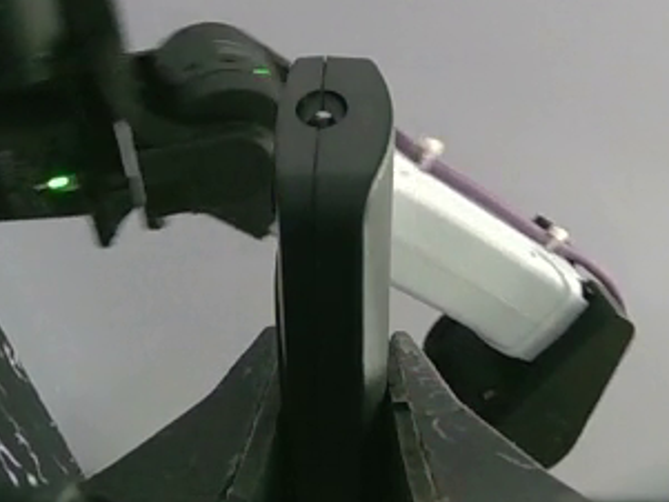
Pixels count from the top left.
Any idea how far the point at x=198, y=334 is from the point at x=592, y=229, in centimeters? 40.7 centimeters
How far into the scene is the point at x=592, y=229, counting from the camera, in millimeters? 864 millimeters
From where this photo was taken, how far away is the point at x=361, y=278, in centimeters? 9.1 centimeters
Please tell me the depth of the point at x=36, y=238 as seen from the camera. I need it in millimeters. 855 millimeters
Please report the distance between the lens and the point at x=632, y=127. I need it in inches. 33.5 inches
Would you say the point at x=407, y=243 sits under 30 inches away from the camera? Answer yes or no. Yes
